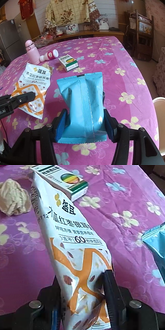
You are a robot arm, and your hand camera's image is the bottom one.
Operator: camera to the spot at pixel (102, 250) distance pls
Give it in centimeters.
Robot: Maybe 13.4 centimeters.
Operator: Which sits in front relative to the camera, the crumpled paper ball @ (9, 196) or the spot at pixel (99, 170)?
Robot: It's the crumpled paper ball @ (9, 196).
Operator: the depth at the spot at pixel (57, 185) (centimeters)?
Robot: Around 24.2 centimeters.
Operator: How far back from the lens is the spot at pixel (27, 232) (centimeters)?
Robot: The camera is 21.0 centimeters from the spot at pixel (27, 232).
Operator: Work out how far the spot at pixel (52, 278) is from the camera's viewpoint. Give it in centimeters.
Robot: Approximately 18.3 centimeters.
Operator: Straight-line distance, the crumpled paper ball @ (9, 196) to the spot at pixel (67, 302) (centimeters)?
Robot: 16.6 centimeters
